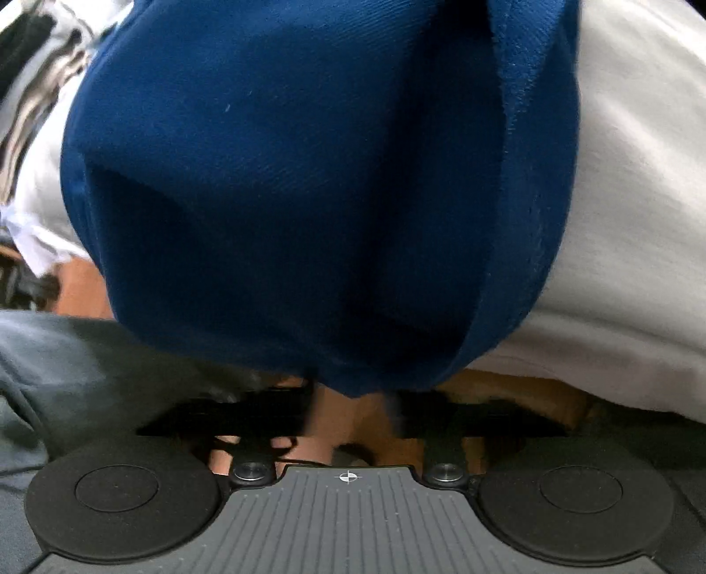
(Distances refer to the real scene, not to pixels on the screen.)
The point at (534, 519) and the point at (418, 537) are 2 cm apart.
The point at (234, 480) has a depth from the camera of 5 cm.
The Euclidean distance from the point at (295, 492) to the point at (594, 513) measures 5 cm.
